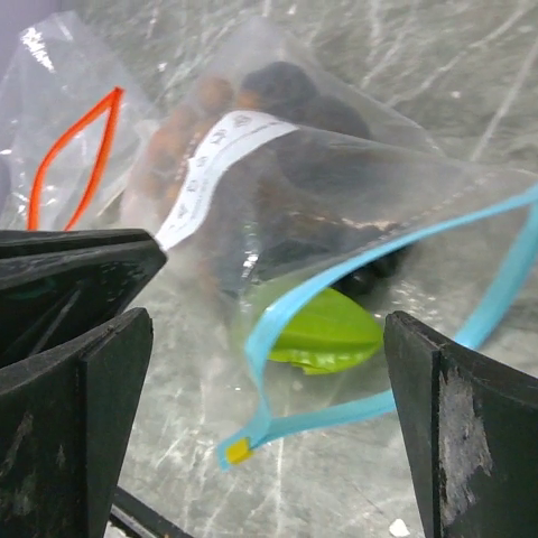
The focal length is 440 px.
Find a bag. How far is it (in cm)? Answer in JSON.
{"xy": [234, 176], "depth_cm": 24.9}
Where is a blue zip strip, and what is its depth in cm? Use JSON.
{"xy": [523, 252], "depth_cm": 23.4}
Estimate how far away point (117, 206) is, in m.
0.491
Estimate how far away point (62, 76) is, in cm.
46.0
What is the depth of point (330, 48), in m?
0.365
